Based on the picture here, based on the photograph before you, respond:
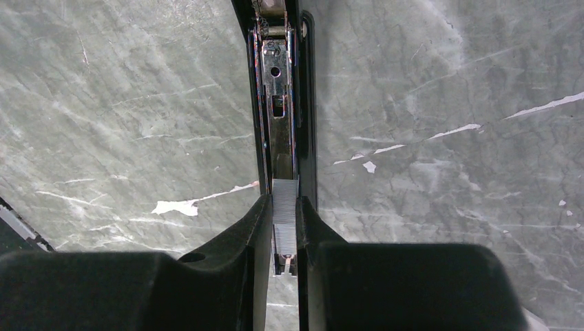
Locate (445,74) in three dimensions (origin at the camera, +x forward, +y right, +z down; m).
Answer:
(0.150, 0.075, -0.045)

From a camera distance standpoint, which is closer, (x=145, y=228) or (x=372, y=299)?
(x=372, y=299)

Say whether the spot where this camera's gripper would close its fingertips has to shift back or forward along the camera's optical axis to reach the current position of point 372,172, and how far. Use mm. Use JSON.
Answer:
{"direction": "forward", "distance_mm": 33}

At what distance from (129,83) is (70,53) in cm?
3.2

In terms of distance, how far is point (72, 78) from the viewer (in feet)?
0.540

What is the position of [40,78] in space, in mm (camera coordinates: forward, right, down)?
(166, -144, -48)

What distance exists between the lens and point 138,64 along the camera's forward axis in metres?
0.158

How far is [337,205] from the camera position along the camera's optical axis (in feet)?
0.643

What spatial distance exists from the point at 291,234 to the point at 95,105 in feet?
0.445

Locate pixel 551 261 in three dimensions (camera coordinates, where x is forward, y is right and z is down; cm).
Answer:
(20.7, 17.9, 6.8)

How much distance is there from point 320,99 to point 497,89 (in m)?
0.090

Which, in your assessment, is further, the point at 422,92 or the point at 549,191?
the point at 549,191

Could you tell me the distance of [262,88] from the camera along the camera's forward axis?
134 millimetres

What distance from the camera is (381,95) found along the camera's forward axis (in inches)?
6.20

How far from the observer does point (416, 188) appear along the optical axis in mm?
185

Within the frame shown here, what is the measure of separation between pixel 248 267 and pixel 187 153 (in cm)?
13.0

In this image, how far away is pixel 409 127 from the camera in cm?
16.5

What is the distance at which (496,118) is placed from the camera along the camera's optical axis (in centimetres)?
15.9

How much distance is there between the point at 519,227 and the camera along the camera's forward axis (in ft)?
0.640

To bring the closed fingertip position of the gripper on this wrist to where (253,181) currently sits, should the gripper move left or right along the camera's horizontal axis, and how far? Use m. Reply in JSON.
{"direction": "left", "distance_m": 0.023}

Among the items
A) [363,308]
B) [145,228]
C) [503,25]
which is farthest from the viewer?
[145,228]

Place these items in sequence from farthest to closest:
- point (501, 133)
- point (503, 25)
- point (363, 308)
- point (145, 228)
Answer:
1. point (145, 228)
2. point (501, 133)
3. point (503, 25)
4. point (363, 308)

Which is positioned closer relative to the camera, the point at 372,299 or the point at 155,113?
the point at 372,299

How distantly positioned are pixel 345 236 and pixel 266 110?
11.4 centimetres

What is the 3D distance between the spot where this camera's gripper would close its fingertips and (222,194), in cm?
6.6

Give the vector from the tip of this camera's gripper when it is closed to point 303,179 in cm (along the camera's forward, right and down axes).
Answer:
(1.6, 0.9, -1.0)

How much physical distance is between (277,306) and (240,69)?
19.8 cm
